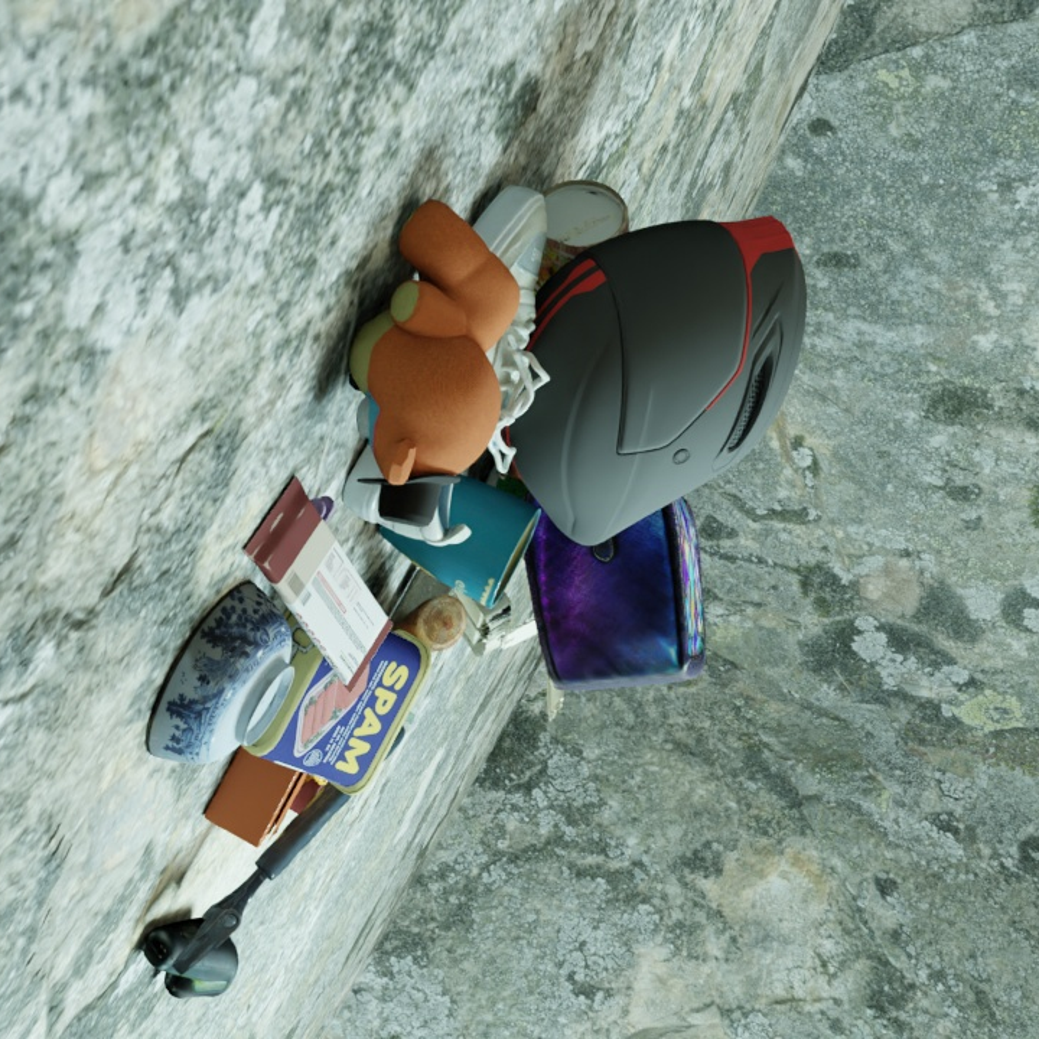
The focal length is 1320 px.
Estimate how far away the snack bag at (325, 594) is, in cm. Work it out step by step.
Edges: (268, 511), (374, 654)
Physical size ≈ 10.7 cm
Size in pixels = √((374 - 268)² + (654 - 511)²) = 178 px
Distance = focal length × physical size / size in pixels = 1320 × 10.7 / 178 = 79.3 cm
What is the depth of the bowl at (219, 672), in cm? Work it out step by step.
Edges: (262, 590), (160, 758)
Physical size ≈ 11.4 cm
Size in pixels = √((262 - 160)² + (758 - 590)²) = 197 px
Distance = focal length × physical size / size in pixels = 1320 × 11.4 / 197 = 76.4 cm
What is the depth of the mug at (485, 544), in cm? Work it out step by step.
Edges: (380, 529), (499, 597)
Physical size ≈ 10.5 cm
Size in pixels = √((499 - 380)² + (597 - 529)²) = 137 px
Distance = focal length × physical size / size in pixels = 1320 × 10.5 / 137 = 101.2 cm
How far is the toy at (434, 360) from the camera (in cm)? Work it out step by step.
Edges: (441, 201), (395, 487)
Physical size ≈ 16.2 cm
Size in pixels = √((441 - 395)² + (487 - 201)²) = 290 px
Distance = focal length × physical size / size in pixels = 1320 × 16.2 / 290 = 73.7 cm
